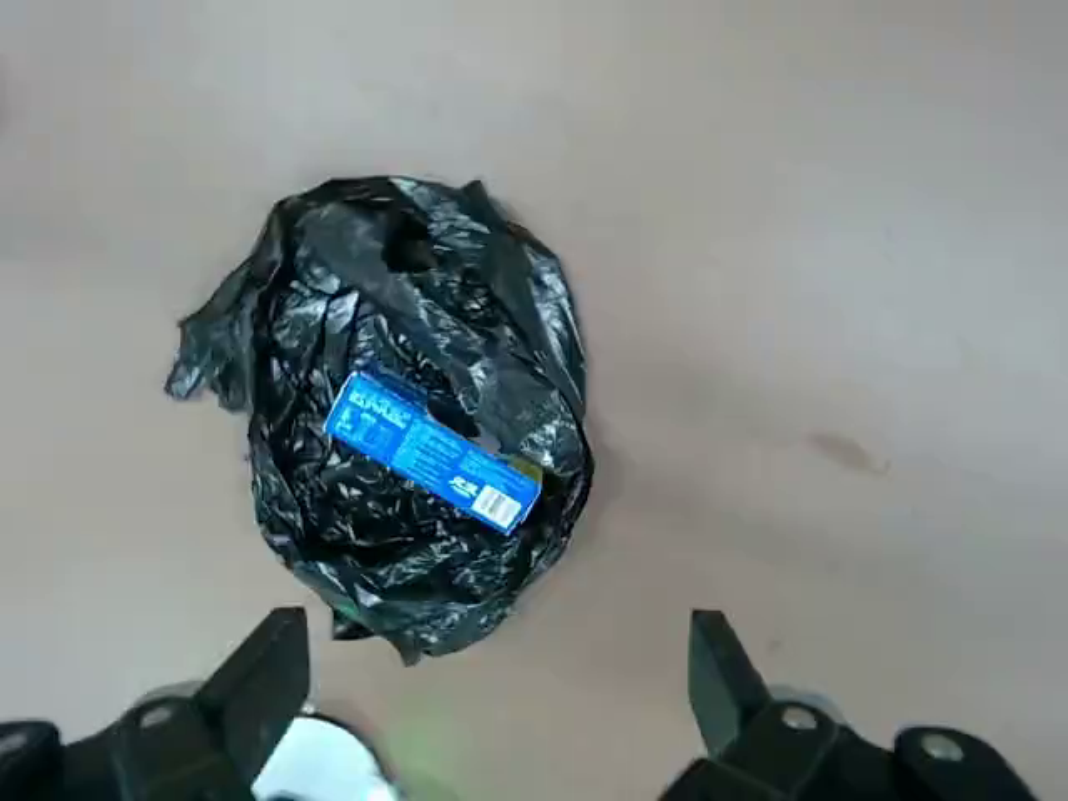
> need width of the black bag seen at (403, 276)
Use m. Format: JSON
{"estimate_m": 0.334}
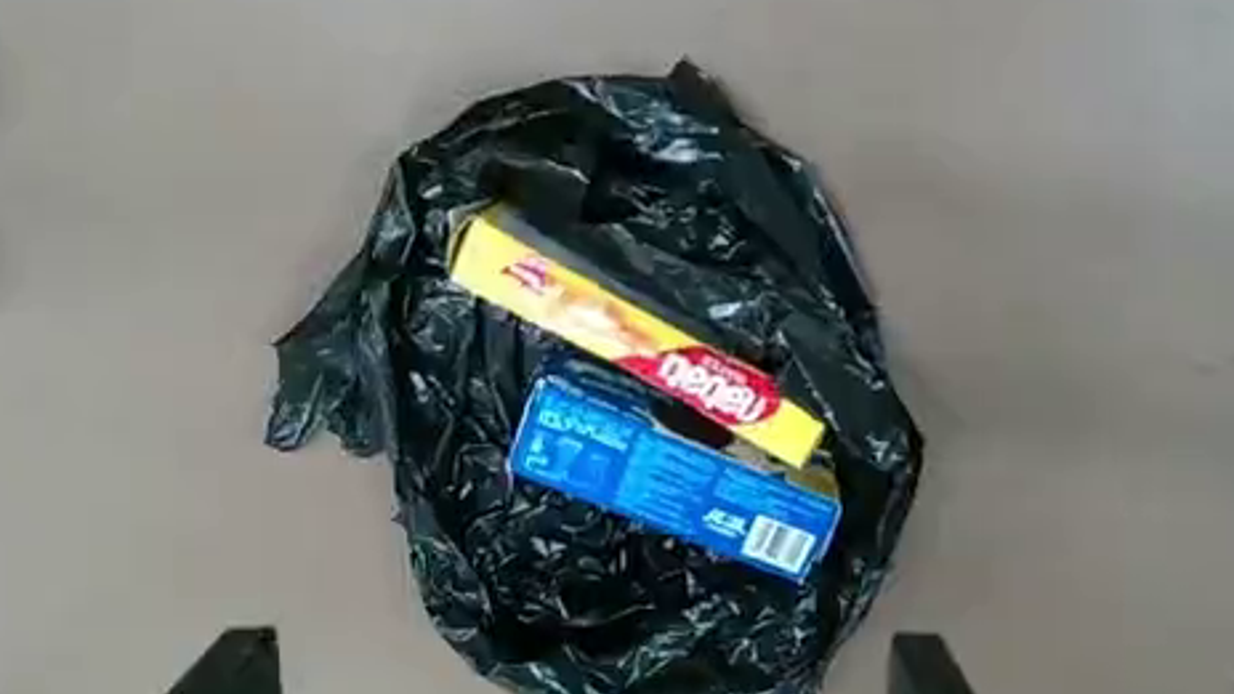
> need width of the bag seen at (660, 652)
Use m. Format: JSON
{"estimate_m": 0.363}
